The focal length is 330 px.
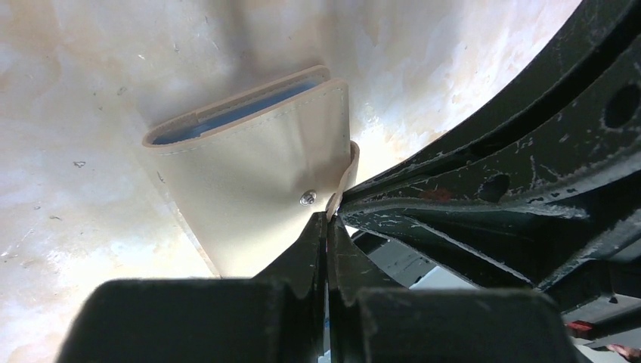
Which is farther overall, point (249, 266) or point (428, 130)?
point (428, 130)

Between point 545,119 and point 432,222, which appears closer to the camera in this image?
point 545,119

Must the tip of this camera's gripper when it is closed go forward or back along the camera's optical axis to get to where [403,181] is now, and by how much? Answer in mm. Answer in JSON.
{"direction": "back", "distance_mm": 28}

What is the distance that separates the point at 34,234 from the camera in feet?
0.36

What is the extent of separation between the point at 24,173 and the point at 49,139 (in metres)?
0.01

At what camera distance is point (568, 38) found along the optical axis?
7.9cm

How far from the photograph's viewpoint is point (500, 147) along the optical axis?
9.7 cm

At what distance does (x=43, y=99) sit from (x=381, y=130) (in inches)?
5.78

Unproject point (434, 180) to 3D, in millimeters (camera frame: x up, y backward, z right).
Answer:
(0, -107, 36)

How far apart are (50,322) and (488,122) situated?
18.4cm

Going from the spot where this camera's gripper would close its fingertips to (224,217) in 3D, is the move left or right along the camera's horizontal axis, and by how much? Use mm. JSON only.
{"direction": "left", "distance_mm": 40}

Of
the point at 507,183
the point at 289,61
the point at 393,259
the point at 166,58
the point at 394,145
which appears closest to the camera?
the point at 507,183

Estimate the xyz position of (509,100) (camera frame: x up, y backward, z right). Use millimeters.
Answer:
(23, -94, 53)

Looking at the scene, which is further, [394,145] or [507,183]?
[394,145]

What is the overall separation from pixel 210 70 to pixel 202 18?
1.7 cm

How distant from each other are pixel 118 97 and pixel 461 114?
20.4 centimetres

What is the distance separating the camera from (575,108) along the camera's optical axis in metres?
0.07

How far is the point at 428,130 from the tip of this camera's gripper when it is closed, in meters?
0.11

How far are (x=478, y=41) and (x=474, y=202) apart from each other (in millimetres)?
142

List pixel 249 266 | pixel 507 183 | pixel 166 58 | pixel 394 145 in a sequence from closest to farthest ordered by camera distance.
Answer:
pixel 507 183 < pixel 166 58 < pixel 249 266 < pixel 394 145

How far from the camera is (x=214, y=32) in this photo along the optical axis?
107mm

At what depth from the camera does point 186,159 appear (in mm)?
108

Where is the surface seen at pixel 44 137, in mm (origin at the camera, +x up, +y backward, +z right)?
(13, -97, -84)

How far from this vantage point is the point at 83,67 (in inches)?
3.64

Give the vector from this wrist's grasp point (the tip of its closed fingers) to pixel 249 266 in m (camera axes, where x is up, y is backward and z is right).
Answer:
(-0.020, -0.003, -0.036)

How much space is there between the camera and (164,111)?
0.11 metres

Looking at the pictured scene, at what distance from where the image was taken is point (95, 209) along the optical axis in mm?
118
